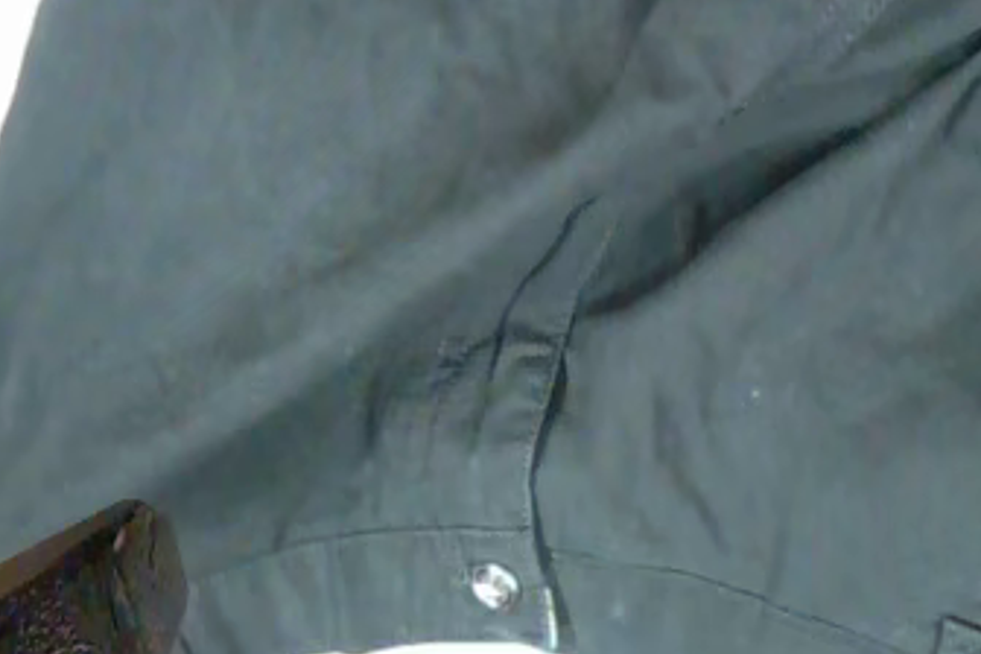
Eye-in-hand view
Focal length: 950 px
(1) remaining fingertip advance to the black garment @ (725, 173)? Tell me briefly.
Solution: Something like 168 mm.
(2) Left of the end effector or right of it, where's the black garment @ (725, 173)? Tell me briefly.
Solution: Right!
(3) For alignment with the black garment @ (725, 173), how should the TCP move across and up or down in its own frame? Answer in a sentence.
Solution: You'd move 29 mm right and 29 mm down.
